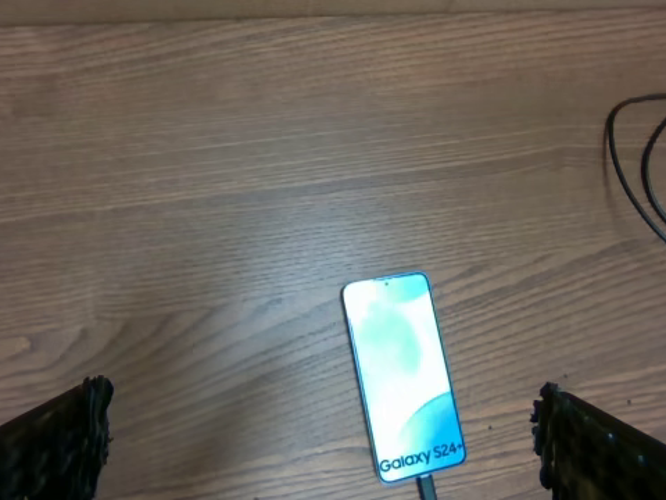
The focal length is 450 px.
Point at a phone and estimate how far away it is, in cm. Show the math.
Location: (416, 438)
Endpoints: (359, 384), (447, 367)
Size in the image = √((447 - 359)² + (384 - 367)²) = 90 px
Physical size ≈ 7.5 cm
Distance from the camera = focal length · physical size / size in the image = 450 · 7.5 / 90 = 37.5 cm
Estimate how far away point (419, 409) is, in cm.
36.0
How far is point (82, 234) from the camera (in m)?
0.35
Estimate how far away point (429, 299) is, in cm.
37.8
